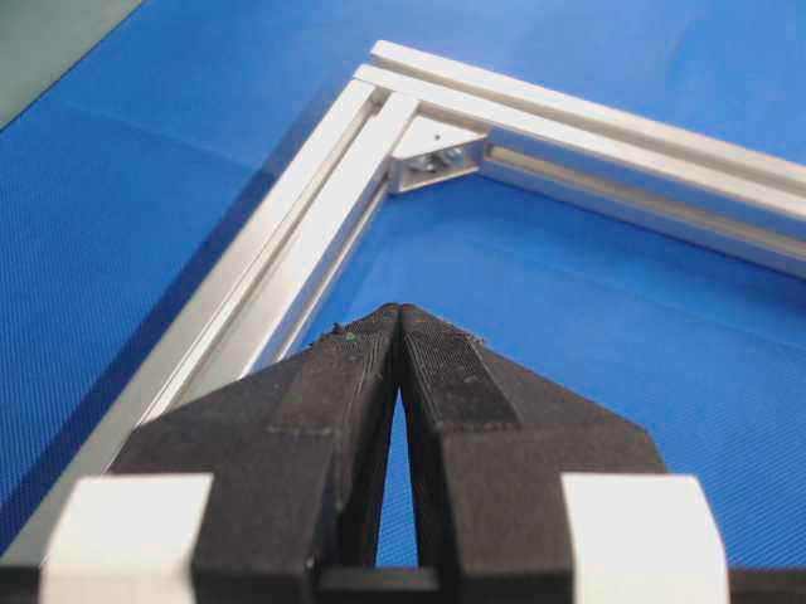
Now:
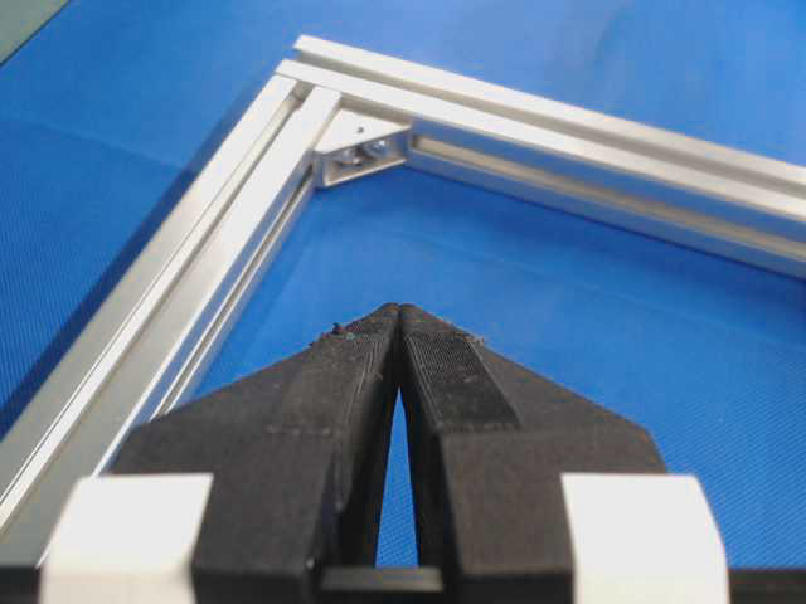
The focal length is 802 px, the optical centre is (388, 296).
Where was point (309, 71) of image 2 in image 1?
[387, 76]
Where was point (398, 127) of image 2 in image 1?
[475, 136]
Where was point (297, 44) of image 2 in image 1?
[375, 50]
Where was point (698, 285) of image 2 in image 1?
[773, 304]
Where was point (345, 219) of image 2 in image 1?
[419, 225]
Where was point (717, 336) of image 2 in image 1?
[792, 357]
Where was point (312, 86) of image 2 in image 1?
[390, 92]
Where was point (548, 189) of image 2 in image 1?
[623, 202]
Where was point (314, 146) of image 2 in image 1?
[391, 152]
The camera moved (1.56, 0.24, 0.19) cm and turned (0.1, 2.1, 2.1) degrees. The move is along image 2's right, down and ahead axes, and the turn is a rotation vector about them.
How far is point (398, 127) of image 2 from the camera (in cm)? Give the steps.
Match in image 1: (475, 136)
Lens distortion: small
Without the rotation = (475, 136) rotated by (-0.1, -2.1, -2.1) degrees = (439, 135)
Disparity in x = 439 - 398 = 41 px
Pixels from centre = 439 - 388 = 51 px
Depth = (focal length * move right - pixels from centre * move ahead) / disparity = (802 * 1.56 - 51 * 0.19) / 41 = (1251.12 - 9.69) / 41 = 1241.43 / 41 = 30.3 cm
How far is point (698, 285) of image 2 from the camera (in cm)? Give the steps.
Match in image 1: (773, 304)
Lens distortion: small
Without the rotation = (773, 304) rotated by (-0.1, -2.1, -2.1) degrees = (738, 292)
Disparity in x = 738 - 698 = 40 px
Pixels from centre = 738 - 388 = 350 px
Depth = (focal length * move right - pixels from centre * move ahead) / disparity = (802 * 1.56 - 350 * 0.19) / 40 = (1251.12 - 66.5) / 40 = 1184.62 / 40 = 29.6 cm
